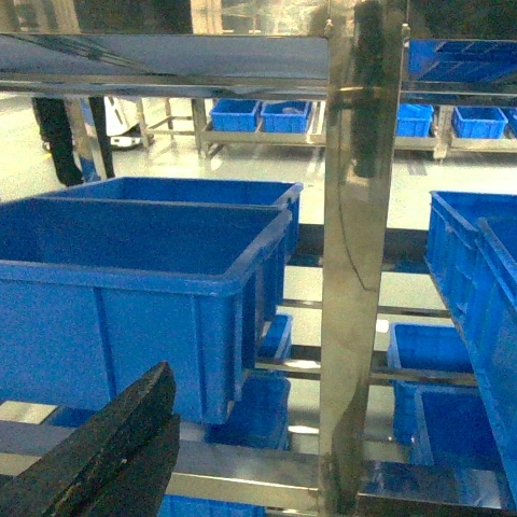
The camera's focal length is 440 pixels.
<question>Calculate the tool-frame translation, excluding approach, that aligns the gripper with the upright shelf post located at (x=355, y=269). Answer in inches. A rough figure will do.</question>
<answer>1 to the right, then 3 down</answer>
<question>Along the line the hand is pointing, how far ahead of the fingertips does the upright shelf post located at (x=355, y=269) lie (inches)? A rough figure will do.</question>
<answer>7</answer>
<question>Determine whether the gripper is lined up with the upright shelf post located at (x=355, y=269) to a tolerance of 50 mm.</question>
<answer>no</answer>
